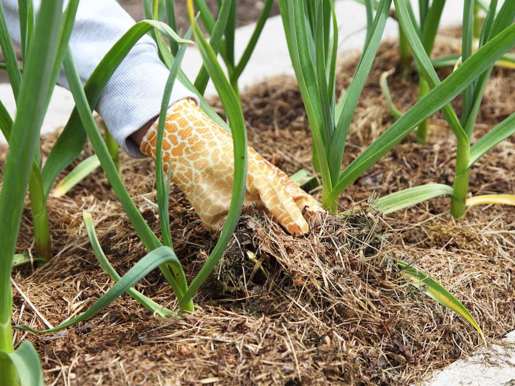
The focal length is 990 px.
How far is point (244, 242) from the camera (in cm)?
90.3
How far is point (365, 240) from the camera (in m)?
0.933
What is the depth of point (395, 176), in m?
1.182
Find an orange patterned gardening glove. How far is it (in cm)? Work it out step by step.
Pixel: (215, 169)
Edges: (151, 126), (307, 227)
Size in pixels = sqrt((307 - 151)^2 + (227 - 126)^2) = 186 px
Physical size ≈ 17.3 cm
Depth = focal length * physical size / size in pixels = 990 * 17.3 / 186 = 92.1 cm
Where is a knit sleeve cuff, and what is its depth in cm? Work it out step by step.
Pixel: (137, 95)
Edges: (116, 140), (156, 50)
Size in pixels = sqrt((156 - 116)^2 + (140 - 50)^2) = 98 px
Physical size ≈ 9.4 cm
Depth = focal length * physical size / size in pixels = 990 * 9.4 / 98 = 95.0 cm
